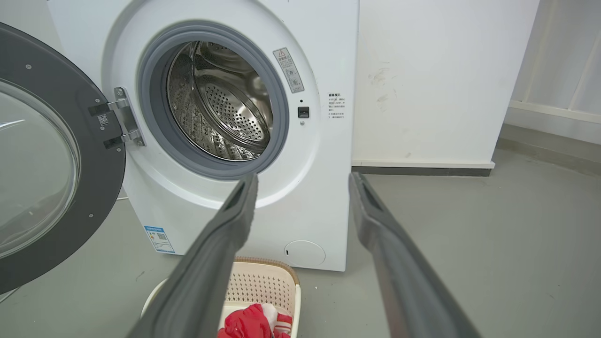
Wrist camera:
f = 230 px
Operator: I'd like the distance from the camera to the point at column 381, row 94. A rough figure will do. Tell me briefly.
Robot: It's 96 cm away.
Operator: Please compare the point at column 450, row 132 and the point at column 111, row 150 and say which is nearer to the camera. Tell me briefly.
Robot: That's the point at column 111, row 150.
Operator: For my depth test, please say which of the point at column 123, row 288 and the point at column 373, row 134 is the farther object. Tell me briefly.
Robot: The point at column 373, row 134 is the farther one.
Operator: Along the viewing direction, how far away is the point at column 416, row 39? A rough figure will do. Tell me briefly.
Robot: Depth: 85 cm.
